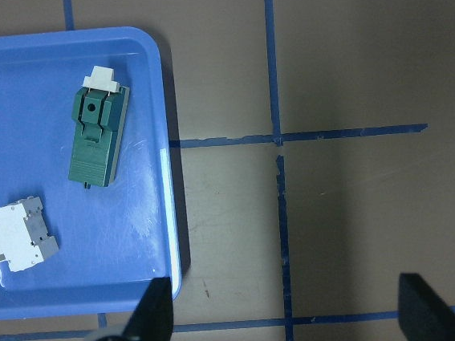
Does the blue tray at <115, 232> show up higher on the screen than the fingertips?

yes

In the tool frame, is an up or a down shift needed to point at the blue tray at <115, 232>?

down

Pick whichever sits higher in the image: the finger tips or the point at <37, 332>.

the finger tips

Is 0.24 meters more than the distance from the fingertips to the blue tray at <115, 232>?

no

